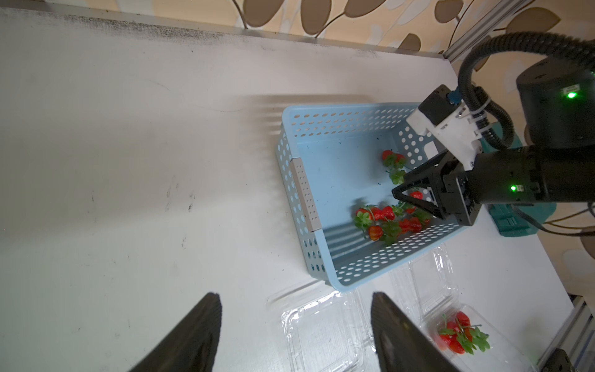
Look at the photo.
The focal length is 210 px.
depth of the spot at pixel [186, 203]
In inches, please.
About 10.3 inches from the camera.
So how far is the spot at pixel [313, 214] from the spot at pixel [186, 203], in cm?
Just about 16.1 centimetres.
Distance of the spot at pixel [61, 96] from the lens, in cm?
That's 24.7 centimetres.
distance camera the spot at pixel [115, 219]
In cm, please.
The depth is 23.1 centimetres.
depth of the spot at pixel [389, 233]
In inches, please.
Close to 13.4 inches.
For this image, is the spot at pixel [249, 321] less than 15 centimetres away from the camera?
No
